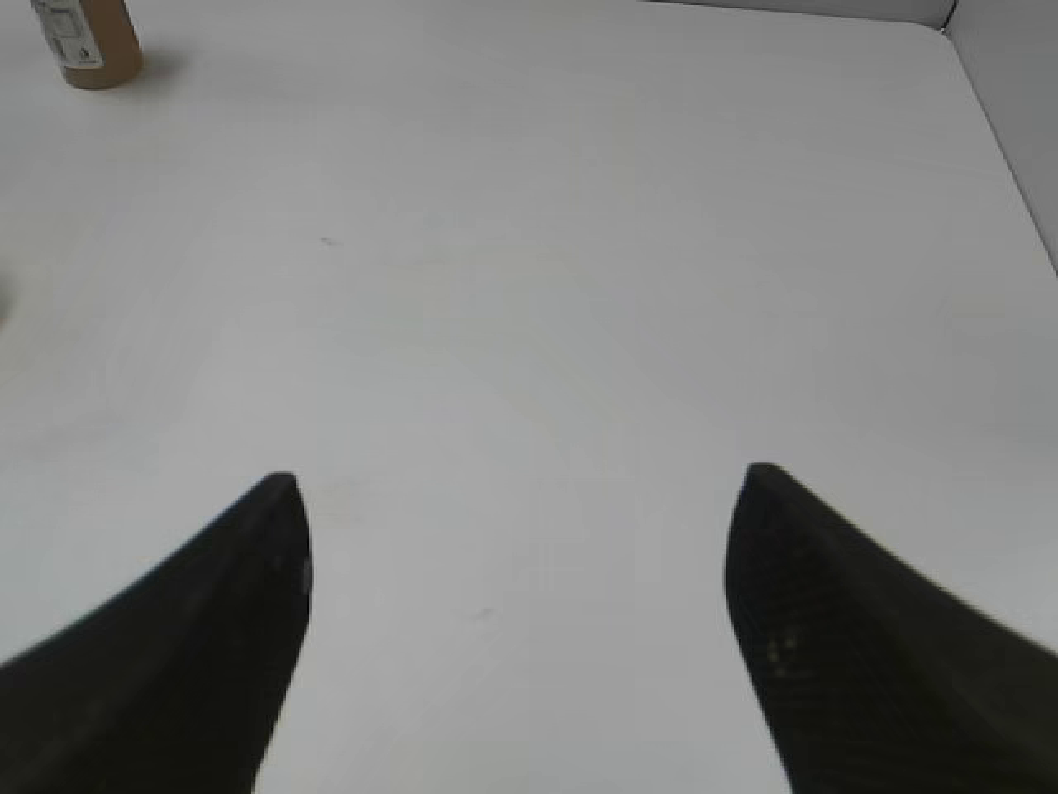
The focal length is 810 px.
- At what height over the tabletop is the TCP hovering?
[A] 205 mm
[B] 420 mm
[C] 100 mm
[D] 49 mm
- [A] 205 mm
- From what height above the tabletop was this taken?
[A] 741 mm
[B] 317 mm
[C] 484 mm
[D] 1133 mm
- [B] 317 mm
